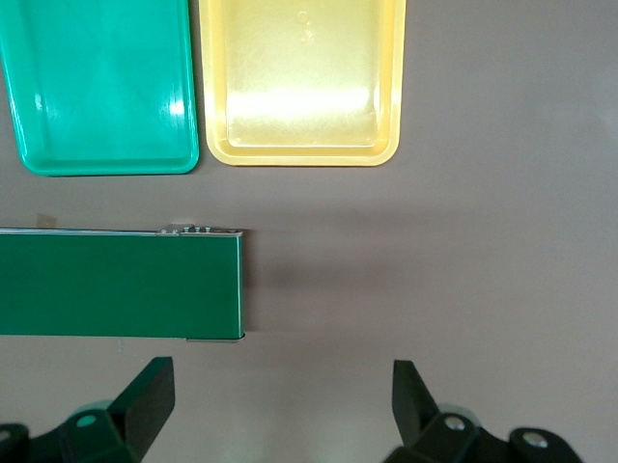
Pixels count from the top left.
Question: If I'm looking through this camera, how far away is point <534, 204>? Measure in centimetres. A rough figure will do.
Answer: 56

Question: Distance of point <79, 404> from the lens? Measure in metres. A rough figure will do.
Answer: 0.63

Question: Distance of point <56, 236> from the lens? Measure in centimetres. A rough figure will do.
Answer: 50

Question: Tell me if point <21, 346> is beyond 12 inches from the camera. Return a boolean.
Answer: true

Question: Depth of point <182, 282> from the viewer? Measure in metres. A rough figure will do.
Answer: 0.51

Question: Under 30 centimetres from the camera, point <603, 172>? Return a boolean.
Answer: false

